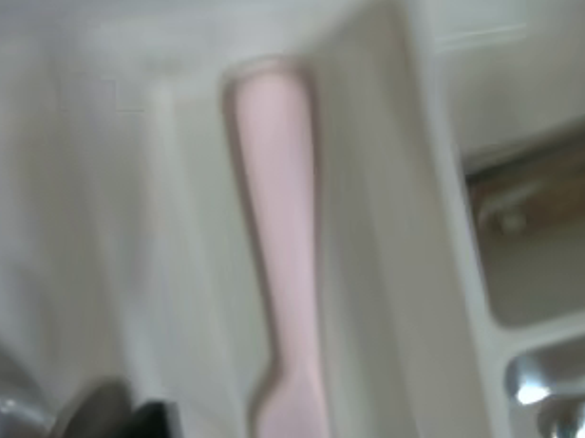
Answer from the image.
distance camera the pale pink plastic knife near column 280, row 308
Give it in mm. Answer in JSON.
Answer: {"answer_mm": 203}
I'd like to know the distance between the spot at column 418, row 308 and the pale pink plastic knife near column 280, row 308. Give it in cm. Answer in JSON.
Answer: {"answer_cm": 4.7}
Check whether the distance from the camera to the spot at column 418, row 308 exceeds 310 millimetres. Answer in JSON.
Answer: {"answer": false}
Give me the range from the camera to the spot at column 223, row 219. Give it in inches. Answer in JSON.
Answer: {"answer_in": 8.0}
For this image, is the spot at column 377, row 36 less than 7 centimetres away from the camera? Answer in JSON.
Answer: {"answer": false}
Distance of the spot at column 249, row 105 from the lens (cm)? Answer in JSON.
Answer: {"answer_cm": 19.9}
